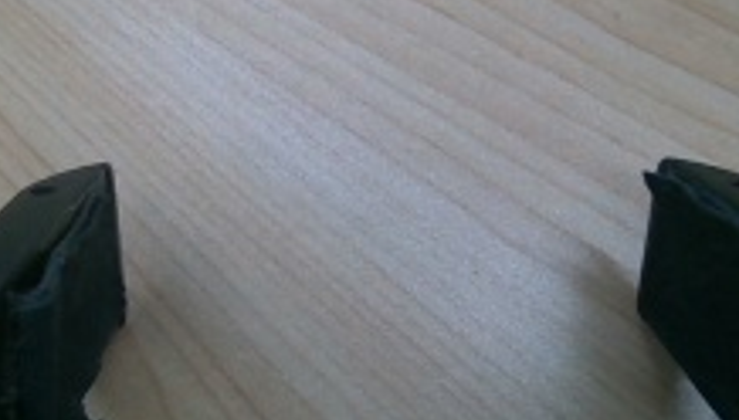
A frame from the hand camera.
Could you estimate how far the surface at (279, 374) is from the camera? Answer: About 0.105 m.
Distance of the surface at (727, 28) relative to the surface at (127, 374)? Answer: About 0.117 m.
The surface at (283, 414): less than 0.06 m from camera? (yes/no) Answer: No.
Tell me the distance from the viewpoint to the surface at (218, 374). Answer: About 0.105 m.
Estimate depth: the surface at (344, 113). Answer: About 0.122 m.
Determine whether the surface at (127, 374) is located at a distance greater than 0.044 m from the camera. (yes/no) Answer: Yes.
Find out if the surface at (727, 28) is farther than 0.1 m from the camera
(yes/no) Answer: Yes.
Determine the distance from the surface at (279, 374) to the surface at (344, 113). Answer: About 0.044 m.
